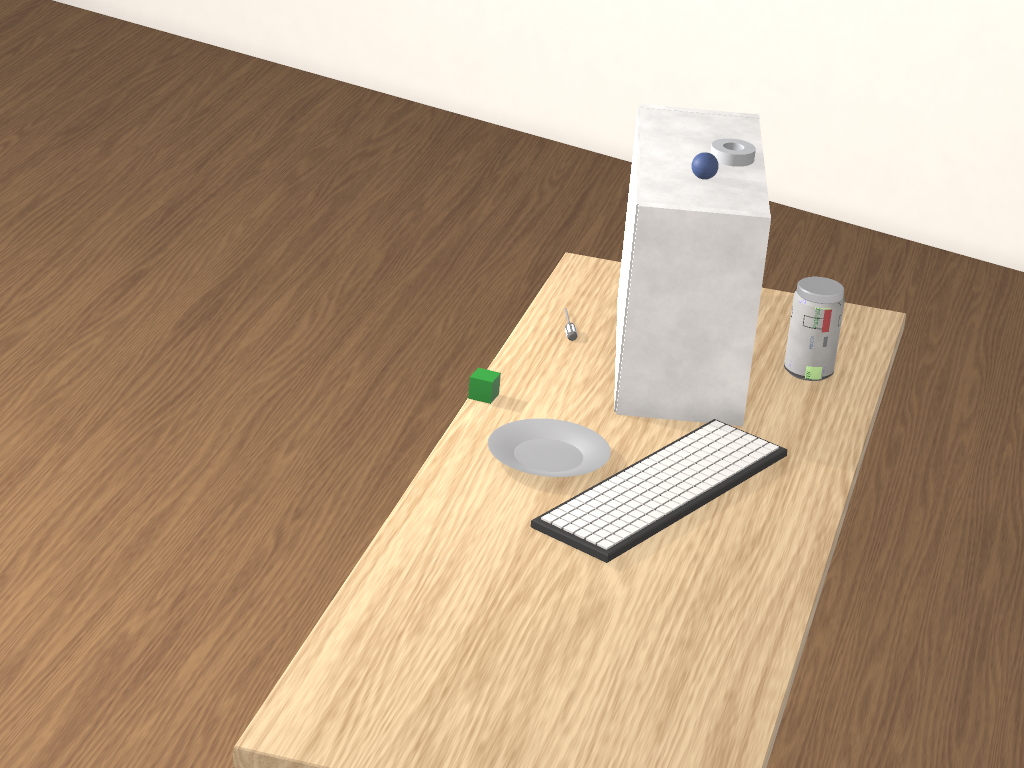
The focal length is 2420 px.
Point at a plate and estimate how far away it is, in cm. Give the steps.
Position in the image: (549, 447)
Edges: (488, 442), (610, 452)
Apparent size = √((610 - 488)² + (452 - 442)²) = 122 px
Actual size ≈ 17.5 cm
Depth = focal length · actual size / apparent size = 2420 · 17.5 / 122 = 347.1 cm
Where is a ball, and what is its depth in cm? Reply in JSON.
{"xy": [705, 165], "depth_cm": 352.2}
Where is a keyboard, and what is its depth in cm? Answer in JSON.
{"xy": [658, 490], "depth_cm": 334.9}
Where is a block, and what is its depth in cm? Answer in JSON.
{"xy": [484, 385], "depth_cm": 357.4}
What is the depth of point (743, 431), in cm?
353.5
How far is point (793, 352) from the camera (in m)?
3.725
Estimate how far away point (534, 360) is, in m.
3.726
